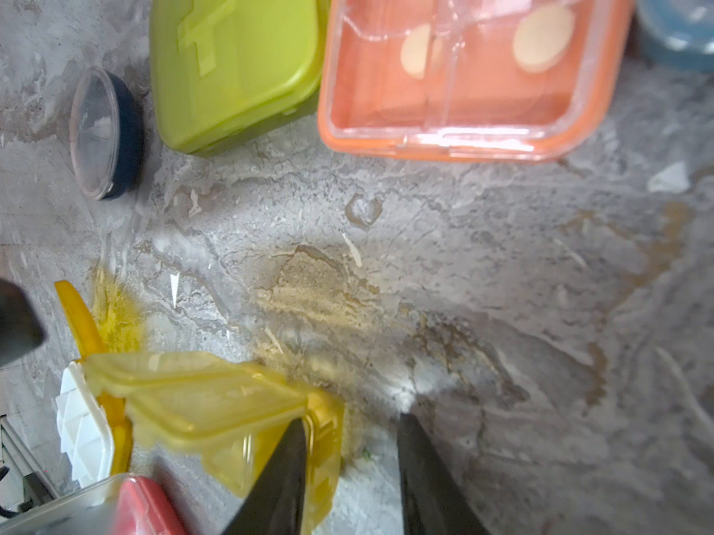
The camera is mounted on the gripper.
Q: Guess how far the point at <437, 235> is from the lens. (Unit: millimetres) A rough figure will do. Leave out the unit.
A: 91
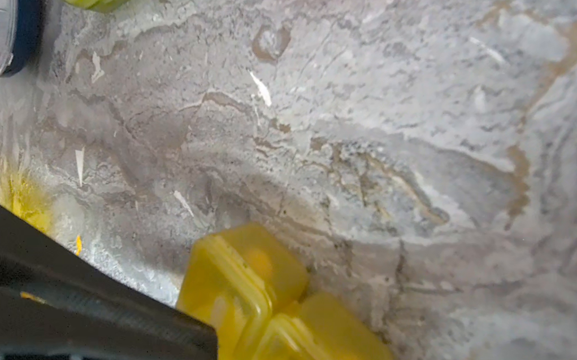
Q: Guess how far the small translucent yellow pillbox at <299, 352> is from the lens. (Unit: millimetres) A rough figure will do. Leave out the unit.
A: 93
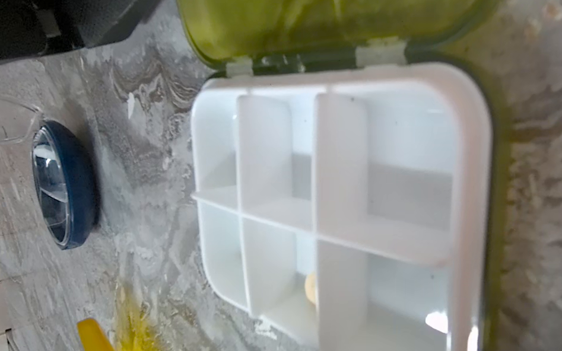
Q: Guess how far the point at <257, 224> is from the lens. (Unit: millimetres) A rough figure will do. Leave out the unit.
A: 115
